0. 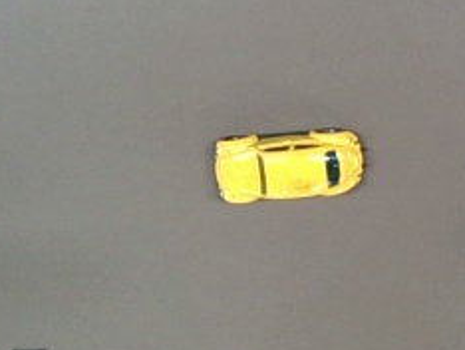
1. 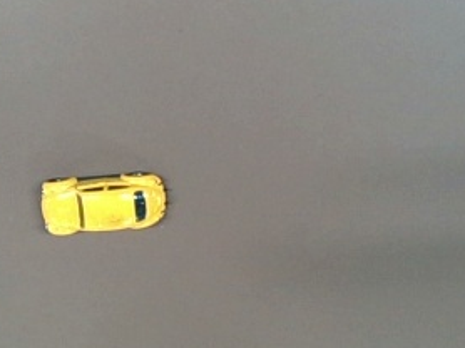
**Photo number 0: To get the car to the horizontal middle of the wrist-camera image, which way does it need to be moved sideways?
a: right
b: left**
b: left

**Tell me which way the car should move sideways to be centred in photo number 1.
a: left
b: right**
b: right

